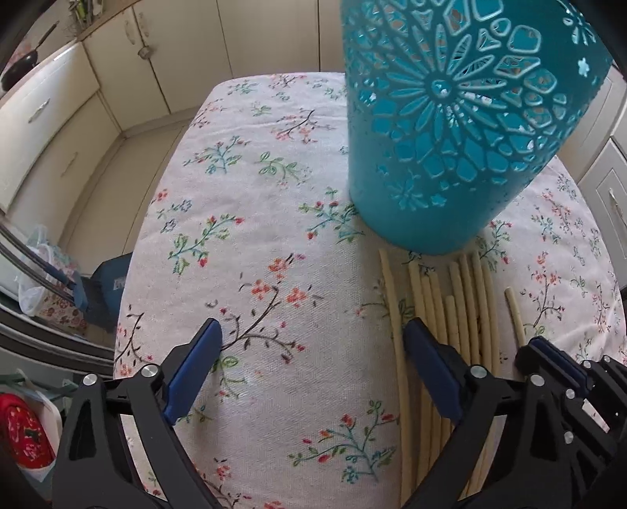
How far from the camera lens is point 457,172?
0.234 feet

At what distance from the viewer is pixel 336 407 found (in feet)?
0.314

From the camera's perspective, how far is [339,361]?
10.7 cm

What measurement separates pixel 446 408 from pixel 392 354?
1.81 inches

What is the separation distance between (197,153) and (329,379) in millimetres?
194

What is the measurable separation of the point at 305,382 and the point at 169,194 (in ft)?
0.517

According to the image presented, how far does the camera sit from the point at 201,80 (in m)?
0.766

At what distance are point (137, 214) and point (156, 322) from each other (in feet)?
2.704

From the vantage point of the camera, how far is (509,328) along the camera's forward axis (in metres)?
0.106

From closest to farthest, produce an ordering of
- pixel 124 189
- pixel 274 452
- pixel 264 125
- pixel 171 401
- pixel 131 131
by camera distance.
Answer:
pixel 171 401 → pixel 274 452 → pixel 264 125 → pixel 124 189 → pixel 131 131

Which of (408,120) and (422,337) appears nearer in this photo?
(408,120)

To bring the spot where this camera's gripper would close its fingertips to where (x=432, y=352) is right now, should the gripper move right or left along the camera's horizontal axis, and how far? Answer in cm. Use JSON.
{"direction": "right", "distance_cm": 4.9}

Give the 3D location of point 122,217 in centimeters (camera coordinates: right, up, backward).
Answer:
(-71.8, 14.0, -70.1)

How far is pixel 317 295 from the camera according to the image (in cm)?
12.3

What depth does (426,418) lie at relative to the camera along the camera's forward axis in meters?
0.089

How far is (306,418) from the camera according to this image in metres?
0.093

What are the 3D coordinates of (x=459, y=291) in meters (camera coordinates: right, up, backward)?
(0.085, -0.021, -0.119)

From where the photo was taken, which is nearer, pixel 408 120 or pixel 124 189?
pixel 408 120

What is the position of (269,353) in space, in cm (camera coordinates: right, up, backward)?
(-2.0, -4.8, -10.9)

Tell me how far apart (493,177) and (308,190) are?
0.372 ft

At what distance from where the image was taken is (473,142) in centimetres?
5.7

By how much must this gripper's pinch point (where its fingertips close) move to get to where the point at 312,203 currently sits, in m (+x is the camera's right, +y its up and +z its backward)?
(0.001, 0.067, -0.019)

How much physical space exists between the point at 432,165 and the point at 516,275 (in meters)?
0.118

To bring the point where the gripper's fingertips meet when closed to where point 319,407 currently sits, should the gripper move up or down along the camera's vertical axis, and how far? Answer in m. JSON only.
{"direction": "down", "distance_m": 0.037}

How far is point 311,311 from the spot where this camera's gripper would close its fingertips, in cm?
1.3

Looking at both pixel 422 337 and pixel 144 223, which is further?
pixel 144 223

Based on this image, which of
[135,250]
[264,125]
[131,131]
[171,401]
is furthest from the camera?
[131,131]
